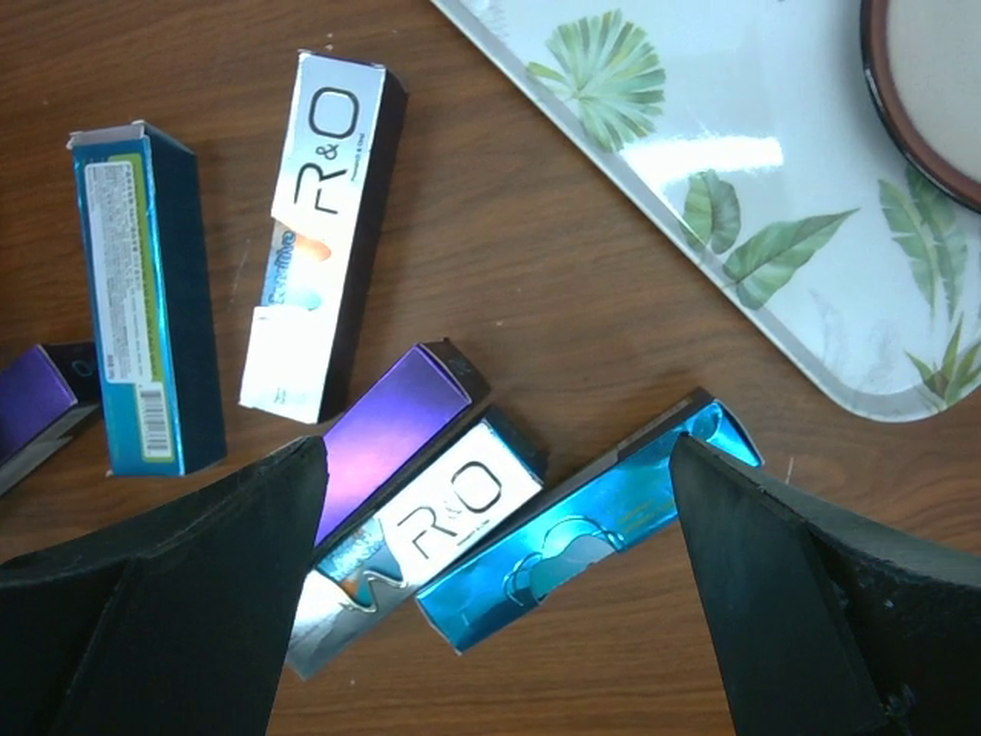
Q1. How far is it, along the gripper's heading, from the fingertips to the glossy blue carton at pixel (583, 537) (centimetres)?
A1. 4.9 centimetres

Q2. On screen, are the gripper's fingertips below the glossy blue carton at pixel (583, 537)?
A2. no

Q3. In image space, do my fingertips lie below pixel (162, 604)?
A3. no

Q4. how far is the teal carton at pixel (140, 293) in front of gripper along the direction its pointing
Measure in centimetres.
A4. 16.2 centimetres

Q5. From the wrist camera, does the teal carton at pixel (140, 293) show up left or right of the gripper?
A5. left

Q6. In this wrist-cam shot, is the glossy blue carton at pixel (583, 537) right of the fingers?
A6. yes

